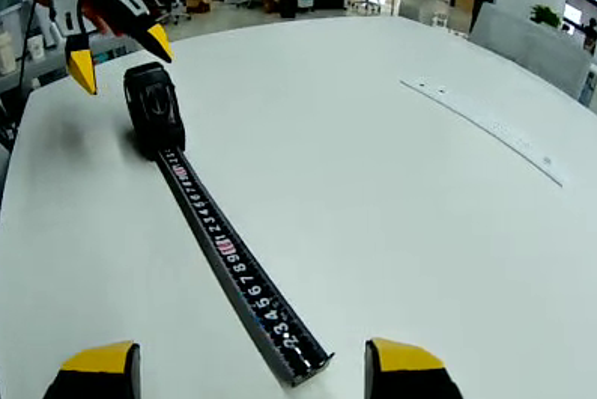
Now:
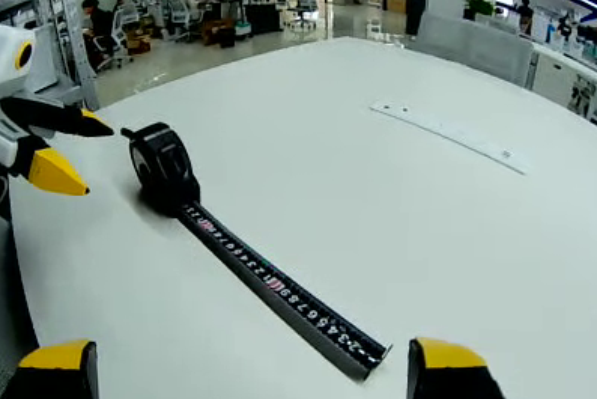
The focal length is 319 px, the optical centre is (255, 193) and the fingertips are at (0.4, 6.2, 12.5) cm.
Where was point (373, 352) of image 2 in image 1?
[311, 355]
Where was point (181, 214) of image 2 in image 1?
[159, 158]
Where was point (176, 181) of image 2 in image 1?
[159, 122]
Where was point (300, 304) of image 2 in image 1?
[244, 276]
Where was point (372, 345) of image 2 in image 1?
[312, 346]
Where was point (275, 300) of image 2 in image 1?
[219, 265]
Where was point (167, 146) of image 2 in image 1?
[153, 85]
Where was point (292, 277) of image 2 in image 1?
[246, 243]
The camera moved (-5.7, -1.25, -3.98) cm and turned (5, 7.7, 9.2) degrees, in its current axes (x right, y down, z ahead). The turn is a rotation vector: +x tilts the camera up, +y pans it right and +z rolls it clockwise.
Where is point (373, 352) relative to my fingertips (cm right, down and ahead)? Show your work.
Same point in image 1: (311, 355)
Lens distortion: too large to triangulate
Depth by eye ≈ 19.0 cm
Right of the camera ≈ 8.2 cm
Down from the camera ≈ 11.0 cm
From the fingertips = (right, down, depth) - fingertips = (8.2, 11.0, 19.0) - (0.4, 6.2, 12.5) = (7.8, 4.8, 6.5) cm
Between the fingers? no
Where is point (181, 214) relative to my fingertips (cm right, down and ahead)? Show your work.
Same point in image 1: (159, 158)
Lens distortion: small
Without the rotation = (159, 158) rotated by (-5, -7.7, -9.2) degrees = (108, 205)
Disparity in x = 108 - 181 = -73 px
Pixels from centre = 108 - 255 = -147 px
Depth = (focal length * move right - pixels from centre * move ahead) / disparity = (319 * (-5.7) - (-147) * (-3.98)) / (-73) = (-1818.3 - 585.06) / (-73) = -2403.36 / (-73) = 32.9 cm
Right of the camera ≈ -7.8 cm
Down from the camera ≈ 2.2 cm
From the fingertips = (right, down, depth) - fingertips = (-7.8, 2.2, 32.9) - (0.4, 6.2, 12.5) = (-8.2, -4.0, 20.4) cm
Between the fingers? no
